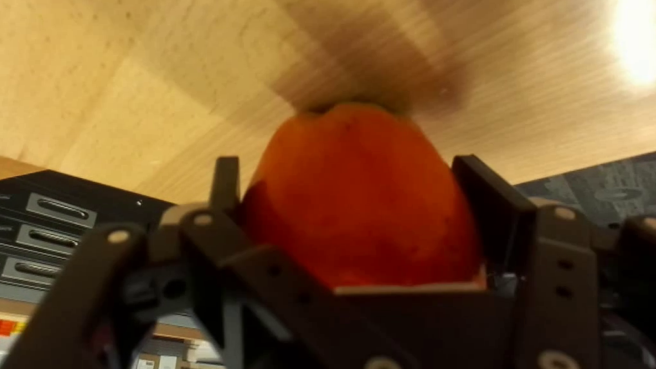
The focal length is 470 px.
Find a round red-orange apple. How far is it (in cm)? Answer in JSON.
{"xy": [355, 210], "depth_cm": 11.6}
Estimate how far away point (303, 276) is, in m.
0.088
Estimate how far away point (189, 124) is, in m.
0.187
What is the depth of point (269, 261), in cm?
9.2
